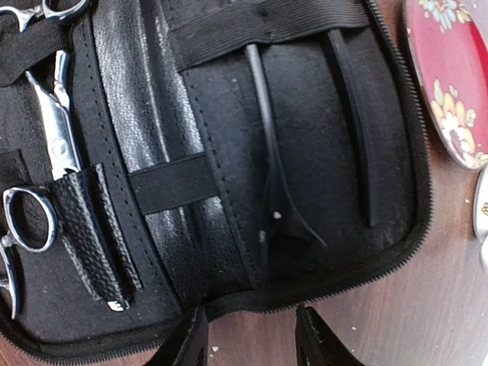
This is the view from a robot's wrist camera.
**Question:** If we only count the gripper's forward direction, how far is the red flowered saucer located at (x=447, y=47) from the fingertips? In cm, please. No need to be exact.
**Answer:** 11 centimeters

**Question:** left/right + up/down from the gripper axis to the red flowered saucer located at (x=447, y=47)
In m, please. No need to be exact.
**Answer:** right 0.16 meters, up 0.13 meters

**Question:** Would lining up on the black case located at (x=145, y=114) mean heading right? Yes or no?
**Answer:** no

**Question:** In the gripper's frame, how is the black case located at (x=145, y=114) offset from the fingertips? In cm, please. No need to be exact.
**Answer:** left 4 centimeters, up 7 centimeters, forward 3 centimeters

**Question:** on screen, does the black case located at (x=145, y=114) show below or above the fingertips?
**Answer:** above

